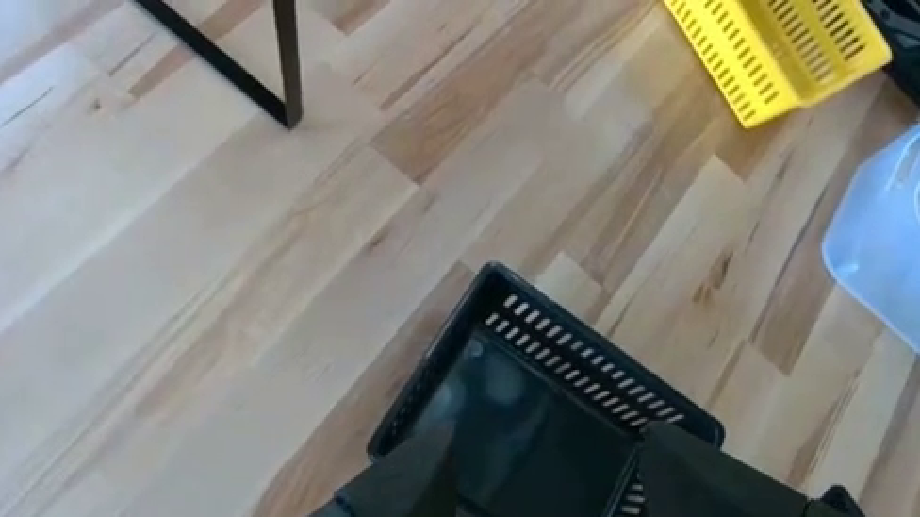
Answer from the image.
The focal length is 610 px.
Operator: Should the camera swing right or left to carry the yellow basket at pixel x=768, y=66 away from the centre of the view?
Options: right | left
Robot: left
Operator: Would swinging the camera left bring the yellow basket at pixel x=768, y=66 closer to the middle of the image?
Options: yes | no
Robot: no
